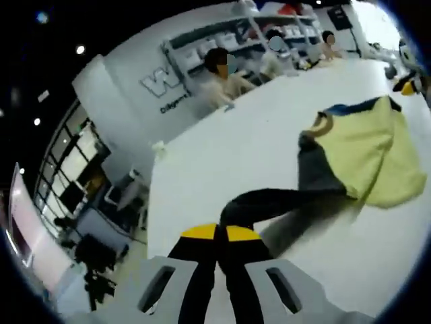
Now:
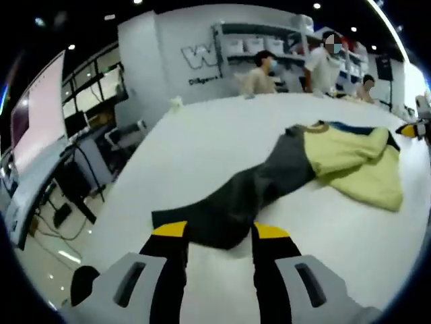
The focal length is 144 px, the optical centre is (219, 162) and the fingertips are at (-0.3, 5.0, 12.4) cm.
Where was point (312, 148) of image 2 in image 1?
[333, 162]
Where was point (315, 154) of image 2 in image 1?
[342, 170]
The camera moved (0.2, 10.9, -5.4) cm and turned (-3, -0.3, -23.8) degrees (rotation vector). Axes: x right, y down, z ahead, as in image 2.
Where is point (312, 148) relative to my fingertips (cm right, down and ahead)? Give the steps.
Match in image 1: (333, 162)
Lens distortion: too large to triangulate
Depth: about 26.4 cm
Right of the camera: about 20.2 cm
Down from the camera: about -3.0 cm
Offset = (right, down, depth) - fingertips = (20.2, -3.0, 26.4) - (-0.3, 5.0, 12.4) = (20.5, -8.0, 14.0) cm
Would the fingertips close on that exact spot? no
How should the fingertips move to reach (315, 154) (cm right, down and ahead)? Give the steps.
Match in image 1: (342, 170)
Lens distortion: too large to triangulate
Depth: about 24.3 cm
Right of the camera: about 19.5 cm
Down from the camera: about -1.5 cm
Offset = (right, down, depth) - fingertips = (19.5, -1.5, 24.3) - (-0.3, 5.0, 12.4) = (19.8, -6.5, 11.9) cm
Would the fingertips close on that exact spot? no
